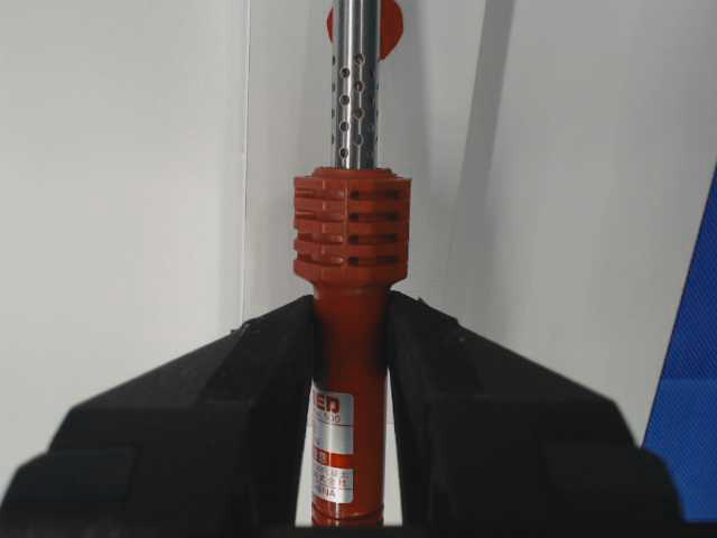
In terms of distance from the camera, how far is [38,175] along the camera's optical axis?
0.198 meters

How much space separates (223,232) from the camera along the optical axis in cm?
21.1

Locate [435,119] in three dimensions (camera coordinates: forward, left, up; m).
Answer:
(0.203, -0.023, 0.045)

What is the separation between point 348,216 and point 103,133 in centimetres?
8.7

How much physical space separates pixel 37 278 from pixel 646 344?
0.198 metres

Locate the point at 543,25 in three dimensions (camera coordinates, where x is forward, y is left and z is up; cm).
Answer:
(20.4, -5.3, 7.1)

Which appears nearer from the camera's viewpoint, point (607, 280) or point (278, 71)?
point (278, 71)

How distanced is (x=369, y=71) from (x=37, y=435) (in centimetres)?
16.2

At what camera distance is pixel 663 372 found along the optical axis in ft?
0.856

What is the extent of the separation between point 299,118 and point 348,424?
0.266 feet

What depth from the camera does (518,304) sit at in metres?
0.238

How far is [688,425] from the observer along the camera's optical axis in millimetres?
270

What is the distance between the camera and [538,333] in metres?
0.244

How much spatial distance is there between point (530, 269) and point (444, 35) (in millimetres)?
81

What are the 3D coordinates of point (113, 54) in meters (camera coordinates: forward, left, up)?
(0.188, 0.062, 0.058)

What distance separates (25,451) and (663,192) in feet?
0.721

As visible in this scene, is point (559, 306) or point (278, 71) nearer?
point (278, 71)

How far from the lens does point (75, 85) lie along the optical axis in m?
0.190

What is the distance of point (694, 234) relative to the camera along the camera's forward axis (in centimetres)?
23.8

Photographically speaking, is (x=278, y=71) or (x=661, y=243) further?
(x=661, y=243)

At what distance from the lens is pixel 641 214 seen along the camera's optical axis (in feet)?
0.762
